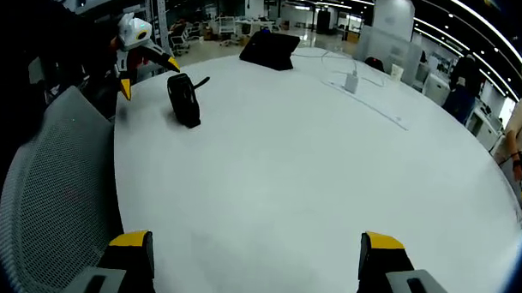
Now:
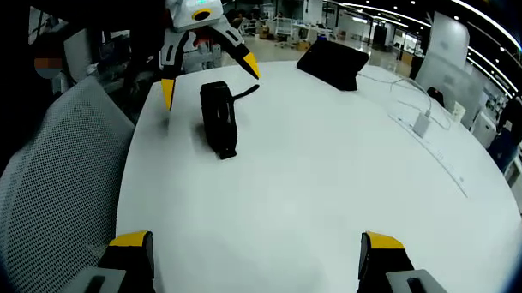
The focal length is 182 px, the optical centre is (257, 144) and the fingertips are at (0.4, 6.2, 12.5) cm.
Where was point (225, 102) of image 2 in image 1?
[188, 86]
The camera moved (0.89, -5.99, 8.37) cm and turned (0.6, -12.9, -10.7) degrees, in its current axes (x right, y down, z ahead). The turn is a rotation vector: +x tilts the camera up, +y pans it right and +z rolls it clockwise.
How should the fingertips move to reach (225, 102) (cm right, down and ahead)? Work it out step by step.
In image 1: (188, 86)
Lens distortion: too large to triangulate
Depth by eye ≈ 23.8 cm
Right of the camera ≈ -4.4 cm
Down from the camera ≈ -5.7 cm
From the fingertips = (right, down, depth) - fingertips = (-4.4, -5.7, 23.8) - (0.4, 6.2, 12.5) = (-4.8, -11.9, 11.3) cm
Would the fingertips close on that exact spot? no
